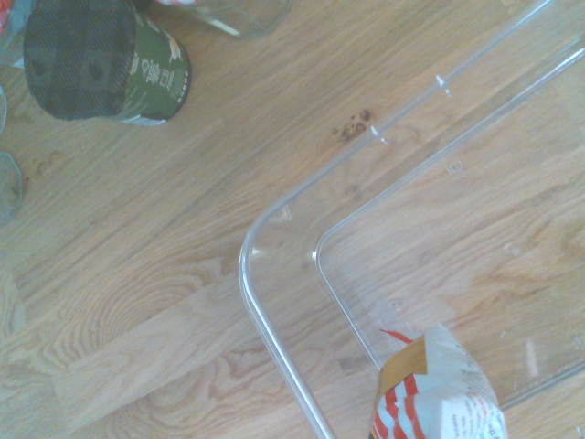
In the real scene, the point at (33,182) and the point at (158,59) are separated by 7.4 inches, point to point.
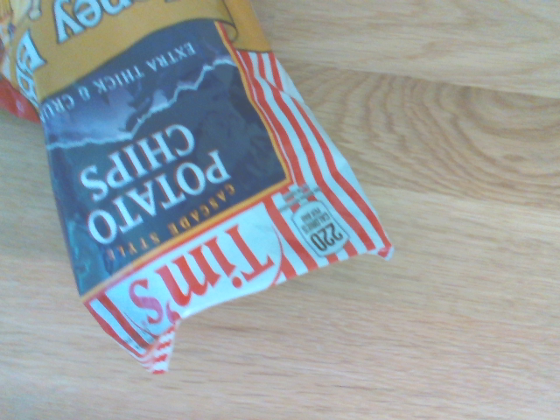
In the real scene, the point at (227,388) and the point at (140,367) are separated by 1.5 inches, point to point.
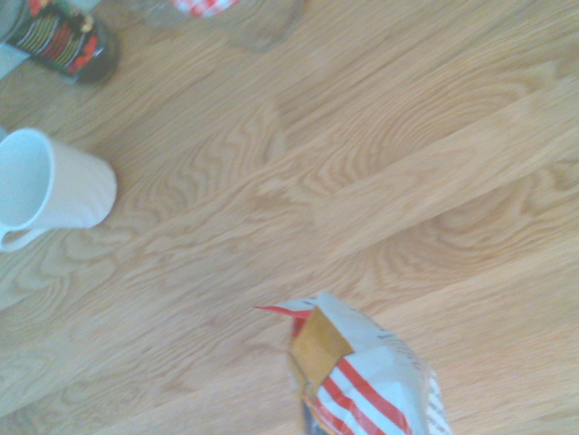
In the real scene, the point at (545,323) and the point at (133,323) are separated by 13.4 inches, point to point.
